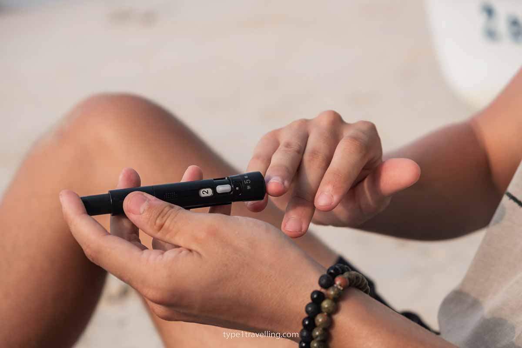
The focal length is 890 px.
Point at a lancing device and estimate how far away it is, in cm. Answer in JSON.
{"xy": [186, 193], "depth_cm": 56.0}
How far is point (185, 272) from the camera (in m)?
0.507
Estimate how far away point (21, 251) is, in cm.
66.2
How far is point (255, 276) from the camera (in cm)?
52.0
